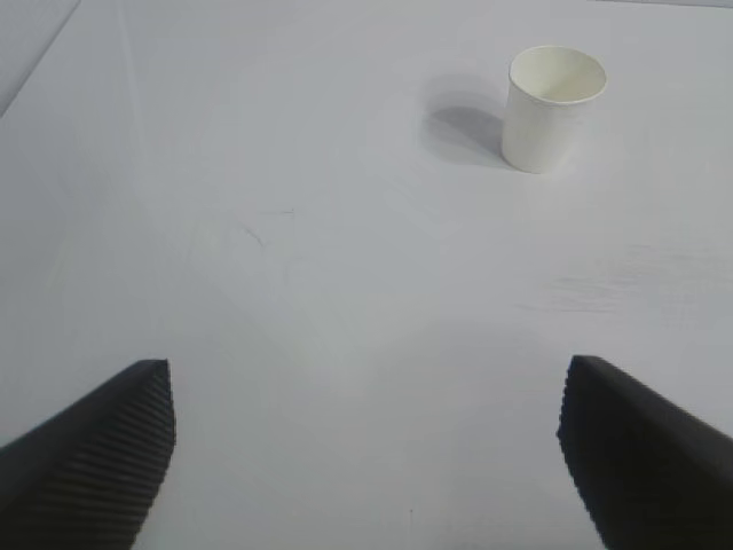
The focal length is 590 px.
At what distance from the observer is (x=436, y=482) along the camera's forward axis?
0.350m

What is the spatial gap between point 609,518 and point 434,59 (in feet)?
1.829

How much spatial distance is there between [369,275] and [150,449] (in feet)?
1.095

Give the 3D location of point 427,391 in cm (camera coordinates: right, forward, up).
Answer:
(3.5, 38.5, -8.6)

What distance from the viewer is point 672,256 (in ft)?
1.497

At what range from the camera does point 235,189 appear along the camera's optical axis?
489mm

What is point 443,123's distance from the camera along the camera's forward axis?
546mm

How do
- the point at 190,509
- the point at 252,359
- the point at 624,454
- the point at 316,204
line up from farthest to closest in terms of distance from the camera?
the point at 316,204
the point at 252,359
the point at 190,509
the point at 624,454

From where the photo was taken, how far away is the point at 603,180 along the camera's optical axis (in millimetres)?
505

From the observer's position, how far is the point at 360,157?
0.516 m

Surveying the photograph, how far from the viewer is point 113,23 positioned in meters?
0.622

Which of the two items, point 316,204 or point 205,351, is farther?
point 316,204

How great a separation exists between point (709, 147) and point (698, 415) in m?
0.271

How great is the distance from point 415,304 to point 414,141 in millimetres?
173

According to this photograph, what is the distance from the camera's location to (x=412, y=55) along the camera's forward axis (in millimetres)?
604

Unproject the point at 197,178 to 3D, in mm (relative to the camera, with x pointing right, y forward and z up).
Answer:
(-147, 496, 68)

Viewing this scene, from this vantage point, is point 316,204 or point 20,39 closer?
point 316,204

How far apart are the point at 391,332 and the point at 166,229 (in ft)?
0.642

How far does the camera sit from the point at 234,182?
493 mm

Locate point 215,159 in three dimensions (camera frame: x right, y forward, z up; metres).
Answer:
(-0.136, 0.509, 0.086)

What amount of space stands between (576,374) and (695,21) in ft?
2.250

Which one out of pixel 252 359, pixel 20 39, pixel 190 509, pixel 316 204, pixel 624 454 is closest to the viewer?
pixel 624 454

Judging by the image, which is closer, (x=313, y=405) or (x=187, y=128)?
(x=313, y=405)
